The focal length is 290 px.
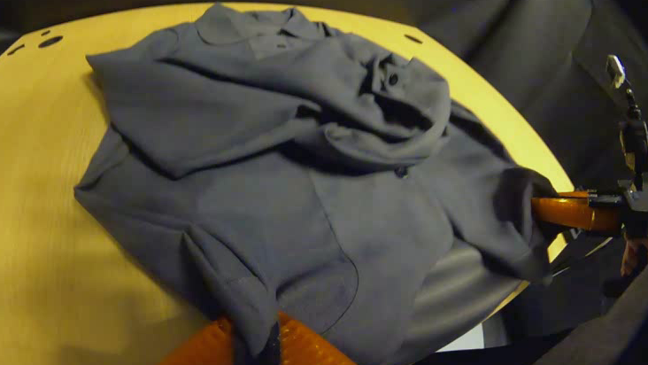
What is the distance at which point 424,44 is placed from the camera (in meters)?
0.65

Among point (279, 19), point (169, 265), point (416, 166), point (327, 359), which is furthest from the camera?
point (279, 19)

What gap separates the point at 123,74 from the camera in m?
0.21

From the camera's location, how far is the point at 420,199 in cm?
24.7

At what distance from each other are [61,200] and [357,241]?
0.778ft

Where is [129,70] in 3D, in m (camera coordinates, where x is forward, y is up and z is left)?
(0.217, 0.135, 0.188)

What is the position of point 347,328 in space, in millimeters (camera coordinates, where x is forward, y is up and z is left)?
(151, -98, -19)

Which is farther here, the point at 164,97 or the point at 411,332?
the point at 164,97

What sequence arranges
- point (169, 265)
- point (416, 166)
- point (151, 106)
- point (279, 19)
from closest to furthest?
point (169, 265)
point (151, 106)
point (416, 166)
point (279, 19)

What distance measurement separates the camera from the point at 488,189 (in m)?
0.29

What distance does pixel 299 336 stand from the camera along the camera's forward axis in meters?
0.11

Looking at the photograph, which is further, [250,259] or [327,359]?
[250,259]

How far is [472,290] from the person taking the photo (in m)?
0.20

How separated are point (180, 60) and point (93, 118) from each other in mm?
116

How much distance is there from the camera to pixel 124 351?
11.1 centimetres

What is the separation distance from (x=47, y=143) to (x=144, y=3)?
1.556 feet

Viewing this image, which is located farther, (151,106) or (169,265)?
(151,106)

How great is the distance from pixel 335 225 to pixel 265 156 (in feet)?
0.28

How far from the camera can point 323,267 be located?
0.582 ft

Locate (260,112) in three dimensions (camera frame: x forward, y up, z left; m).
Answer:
(0.230, 0.069, 0.052)

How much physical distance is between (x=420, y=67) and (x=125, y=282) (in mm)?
390

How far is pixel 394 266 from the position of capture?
0.637 feet

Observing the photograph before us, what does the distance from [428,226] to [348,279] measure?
9.5 centimetres
